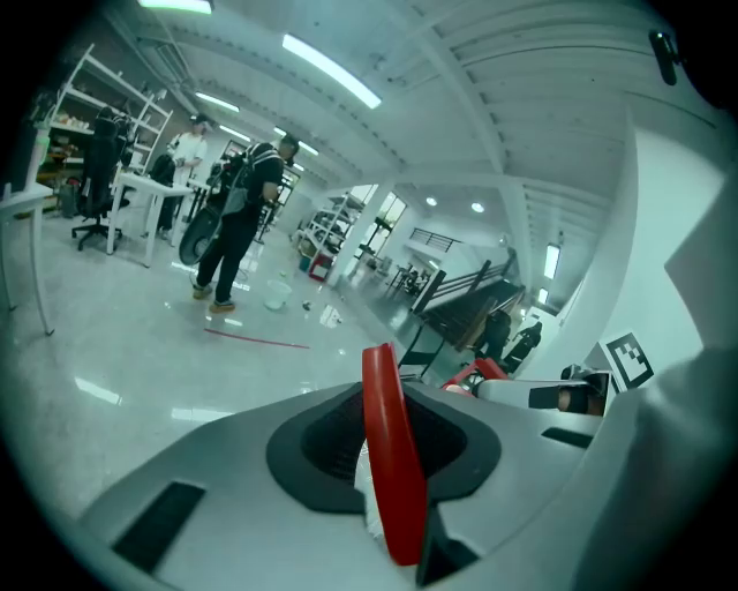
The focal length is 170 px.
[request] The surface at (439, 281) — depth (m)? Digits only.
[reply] 4.168
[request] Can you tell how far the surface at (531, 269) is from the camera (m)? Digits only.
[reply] 3.382
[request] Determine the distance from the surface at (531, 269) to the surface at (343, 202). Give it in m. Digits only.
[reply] 4.556
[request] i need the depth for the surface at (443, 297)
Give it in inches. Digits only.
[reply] 184.6
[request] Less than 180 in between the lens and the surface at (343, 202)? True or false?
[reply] True
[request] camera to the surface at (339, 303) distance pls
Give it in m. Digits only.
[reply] 3.135
